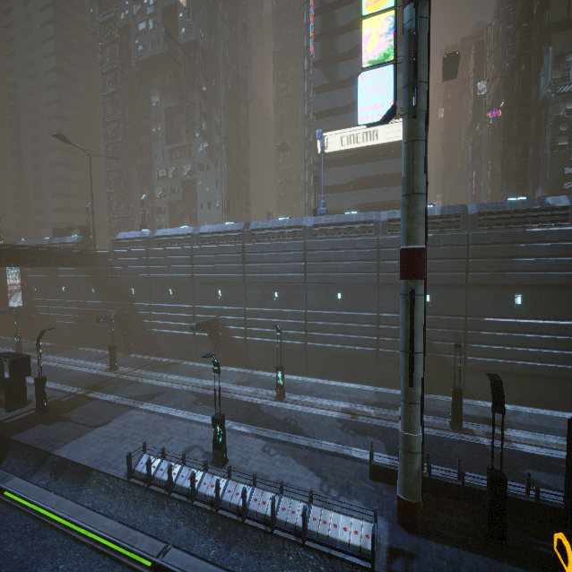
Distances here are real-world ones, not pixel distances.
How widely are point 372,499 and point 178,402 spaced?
14.5 meters

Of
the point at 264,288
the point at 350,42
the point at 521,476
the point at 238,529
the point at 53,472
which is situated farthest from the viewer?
the point at 350,42

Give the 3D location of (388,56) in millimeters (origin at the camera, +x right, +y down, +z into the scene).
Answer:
(3703, -8269, 10349)

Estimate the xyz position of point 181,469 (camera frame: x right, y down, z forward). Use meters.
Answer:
(-4.66, 8.17, 12.79)

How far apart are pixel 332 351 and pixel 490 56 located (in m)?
51.9

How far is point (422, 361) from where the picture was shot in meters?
9.98

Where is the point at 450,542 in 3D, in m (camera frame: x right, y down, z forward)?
(5.70, 8.90, 9.95)

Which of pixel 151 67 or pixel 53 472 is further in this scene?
pixel 151 67

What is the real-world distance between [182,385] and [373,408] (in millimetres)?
15291

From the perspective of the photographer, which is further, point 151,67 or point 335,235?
point 151,67

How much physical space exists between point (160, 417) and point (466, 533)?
16896 mm

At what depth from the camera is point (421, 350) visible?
9939 mm

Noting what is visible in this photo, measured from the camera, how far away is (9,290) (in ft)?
137

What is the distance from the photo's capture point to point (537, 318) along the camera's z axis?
19.2 metres

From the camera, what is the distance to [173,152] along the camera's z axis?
157 feet

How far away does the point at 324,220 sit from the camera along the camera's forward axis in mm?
24498

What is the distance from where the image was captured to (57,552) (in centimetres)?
1089

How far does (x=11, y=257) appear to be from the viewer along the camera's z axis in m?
26.7

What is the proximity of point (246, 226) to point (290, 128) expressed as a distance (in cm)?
5046

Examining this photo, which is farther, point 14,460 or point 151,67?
point 151,67

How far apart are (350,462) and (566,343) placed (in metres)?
16.2

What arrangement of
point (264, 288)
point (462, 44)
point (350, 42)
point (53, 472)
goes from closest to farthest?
point (53, 472) < point (264, 288) < point (350, 42) < point (462, 44)

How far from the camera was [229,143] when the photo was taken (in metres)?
46.0
